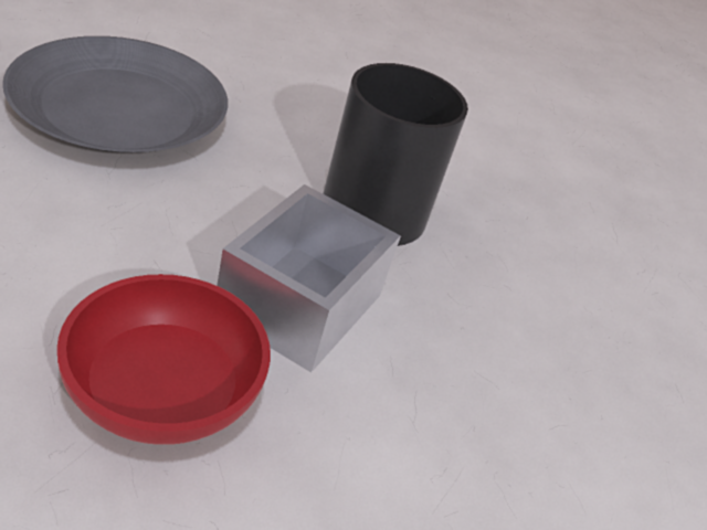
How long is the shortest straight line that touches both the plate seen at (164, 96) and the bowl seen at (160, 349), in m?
0.121
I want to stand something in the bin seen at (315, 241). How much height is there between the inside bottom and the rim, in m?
0.040
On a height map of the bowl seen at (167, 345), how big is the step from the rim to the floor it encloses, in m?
0.022
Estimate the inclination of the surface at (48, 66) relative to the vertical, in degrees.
57
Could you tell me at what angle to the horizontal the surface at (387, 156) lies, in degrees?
90
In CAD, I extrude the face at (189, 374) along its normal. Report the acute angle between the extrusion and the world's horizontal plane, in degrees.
90
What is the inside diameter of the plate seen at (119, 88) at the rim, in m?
0.138
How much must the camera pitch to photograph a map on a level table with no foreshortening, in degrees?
50
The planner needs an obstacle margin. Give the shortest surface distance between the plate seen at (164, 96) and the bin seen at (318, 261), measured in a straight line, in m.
0.094
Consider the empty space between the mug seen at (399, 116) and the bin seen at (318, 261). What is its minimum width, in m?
0.033
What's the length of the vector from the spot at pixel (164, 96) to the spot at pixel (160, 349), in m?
0.239
